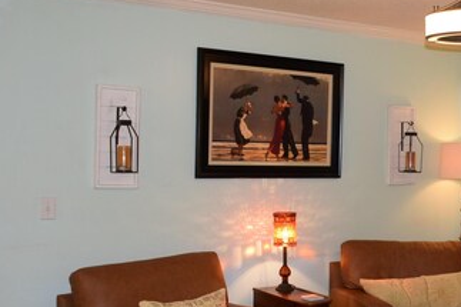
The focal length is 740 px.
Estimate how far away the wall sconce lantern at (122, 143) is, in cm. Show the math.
Opposite edges: (124, 105), (124, 174)
Physical size ≈ 39.6 cm
Size in the image = 174 - 105 = 69 px
Distance from the camera = focal length · physical size / size in the image = 740 · 39.6 / 69 = 424.7 cm
